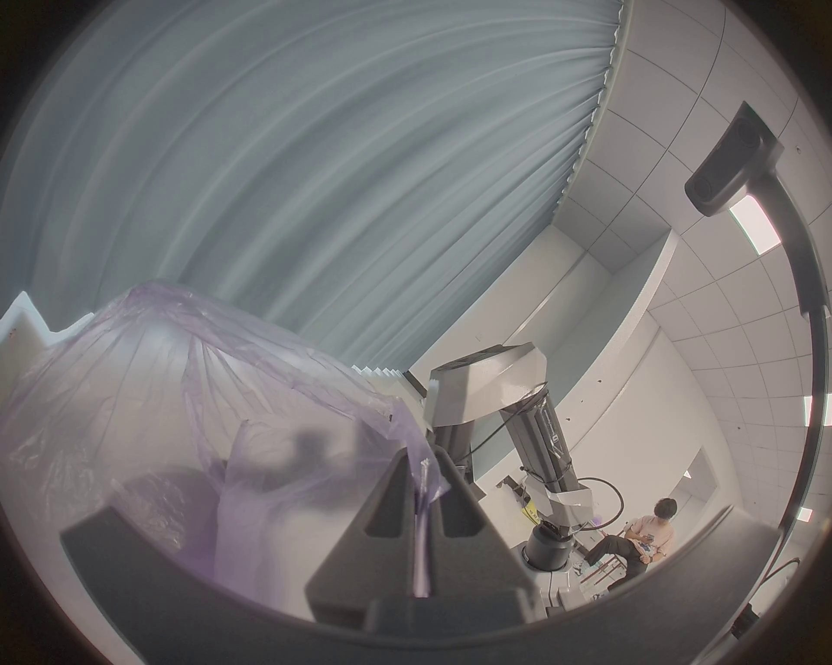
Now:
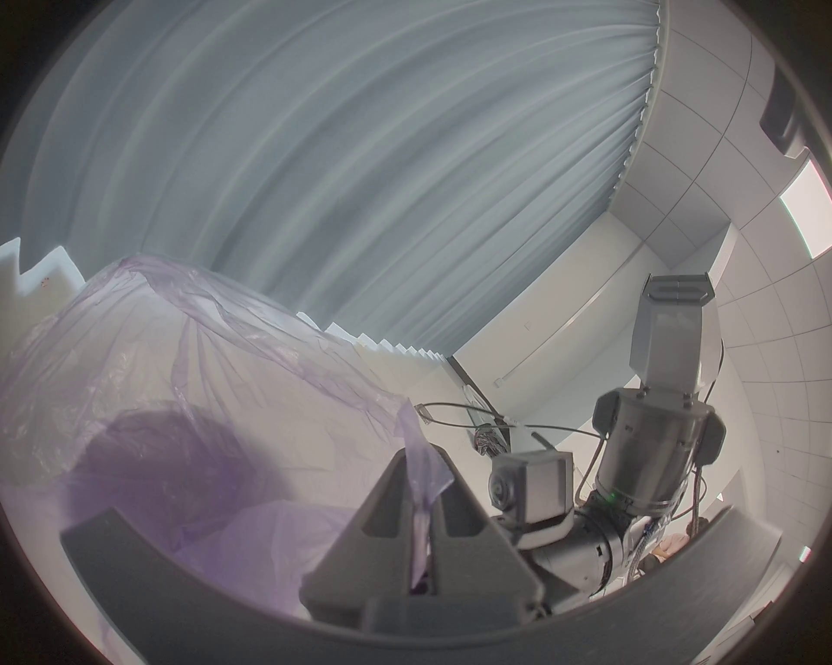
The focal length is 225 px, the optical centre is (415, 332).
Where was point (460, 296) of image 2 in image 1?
[411, 315]
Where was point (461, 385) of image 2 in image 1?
[418, 398]
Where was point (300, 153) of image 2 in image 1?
[244, 198]
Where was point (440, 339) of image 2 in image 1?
[394, 357]
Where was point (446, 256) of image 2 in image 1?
[392, 281]
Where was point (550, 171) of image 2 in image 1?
[492, 194]
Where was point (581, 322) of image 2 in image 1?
[530, 329]
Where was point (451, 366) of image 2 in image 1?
[408, 380]
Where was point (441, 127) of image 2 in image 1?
[382, 164]
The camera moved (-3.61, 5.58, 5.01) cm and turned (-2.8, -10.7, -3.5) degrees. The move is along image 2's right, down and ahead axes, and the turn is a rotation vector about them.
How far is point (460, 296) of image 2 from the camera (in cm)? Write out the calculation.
Match in image 1: (411, 315)
Lens distortion: small
Corrected for the turn = (411, 315) rotated by (2.8, 10.7, 3.5) degrees = (455, 305)
Shift in y = 305 − 296 = 9 px, too small to triangulate
Estimated depth ≈ 149.5 cm
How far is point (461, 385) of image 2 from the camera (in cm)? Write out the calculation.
Match in image 1: (418, 398)
Lens distortion: small
Corrected for the turn = (418, 398) rotated by (2.8, 10.7, 3.5) degrees = (457, 389)
Shift in x = 457 − 461 = -4 px, too small to triangulate
Estimated depth ≈ 239.9 cm
